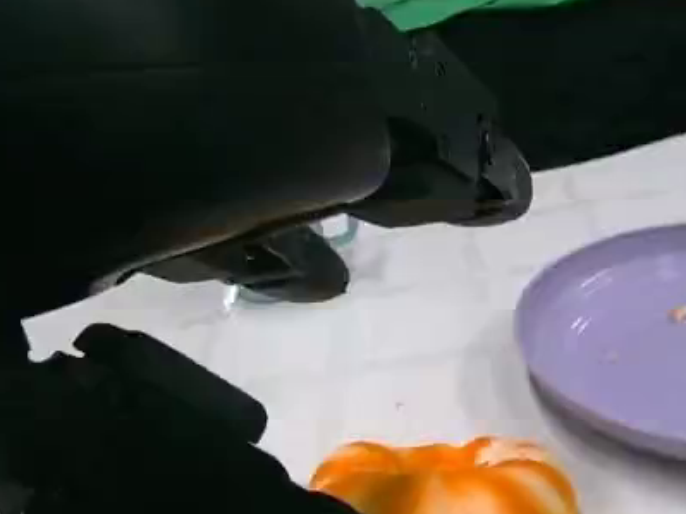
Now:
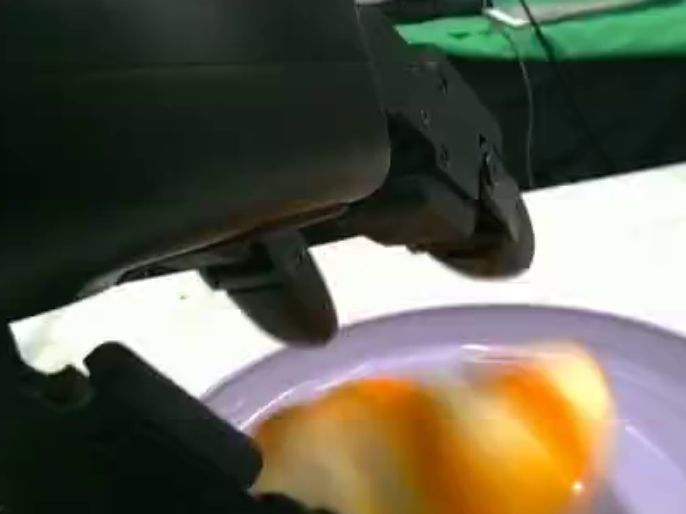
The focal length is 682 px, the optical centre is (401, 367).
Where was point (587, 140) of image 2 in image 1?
out of view
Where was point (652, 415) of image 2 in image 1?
out of view
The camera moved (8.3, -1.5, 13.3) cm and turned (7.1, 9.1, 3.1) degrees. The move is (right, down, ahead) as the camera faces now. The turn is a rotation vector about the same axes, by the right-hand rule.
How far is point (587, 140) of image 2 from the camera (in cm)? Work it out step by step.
Match in image 1: out of view, so can't triangulate
Depth by eye ≈ 78.6 cm
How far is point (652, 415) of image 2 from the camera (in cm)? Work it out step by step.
Match in image 1: out of view, so can't triangulate
Depth by eye ≈ 22.9 cm
